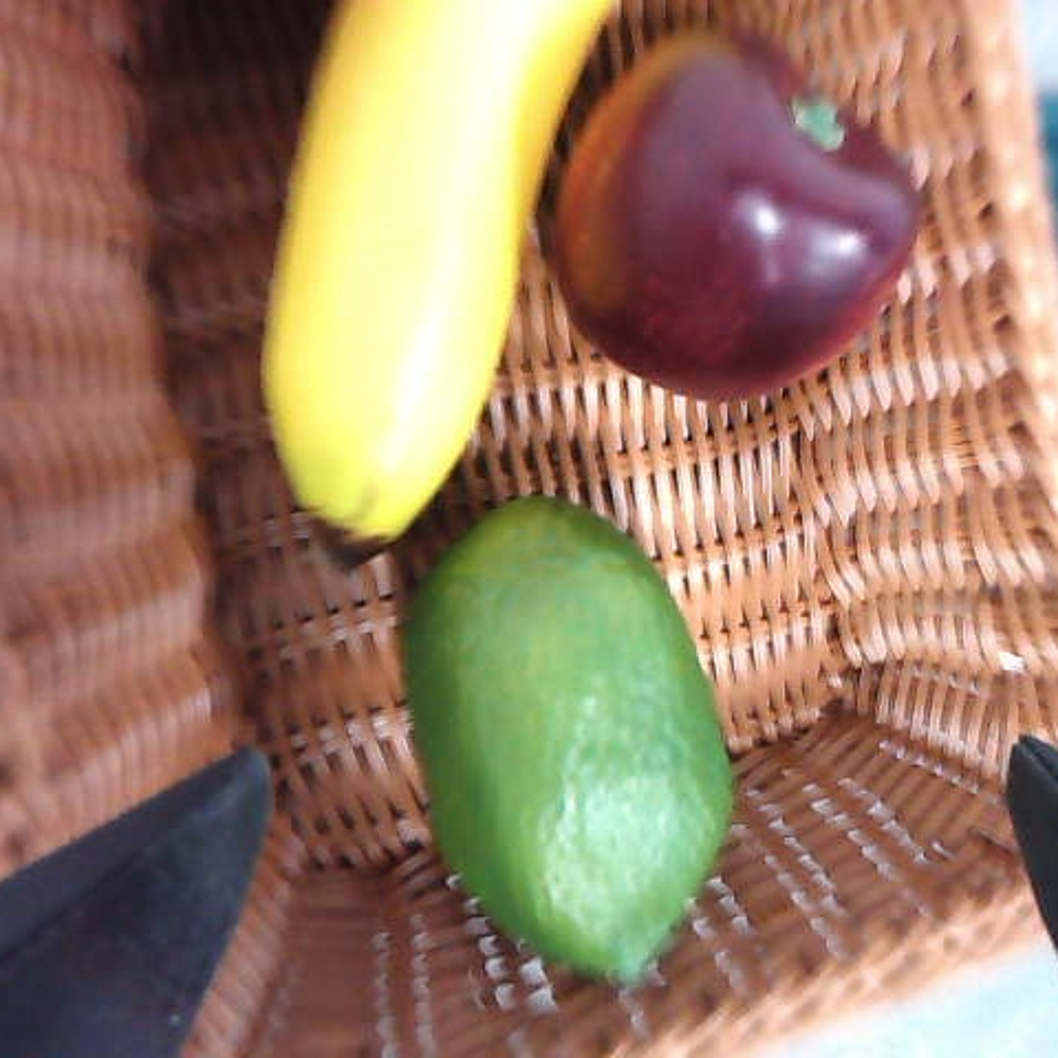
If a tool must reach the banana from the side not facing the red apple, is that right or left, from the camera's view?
left
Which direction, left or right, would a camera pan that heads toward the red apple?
right
